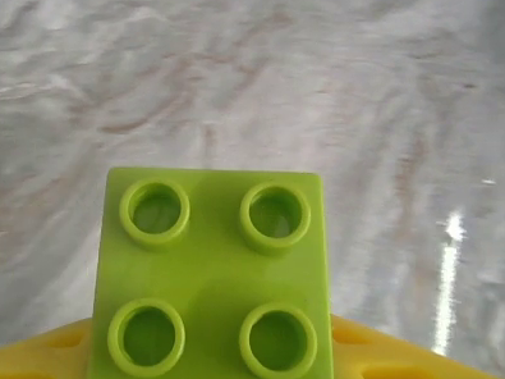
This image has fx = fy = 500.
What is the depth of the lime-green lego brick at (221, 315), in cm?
6.6
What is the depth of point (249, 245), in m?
0.069
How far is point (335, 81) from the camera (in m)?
0.289
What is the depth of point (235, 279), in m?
0.068
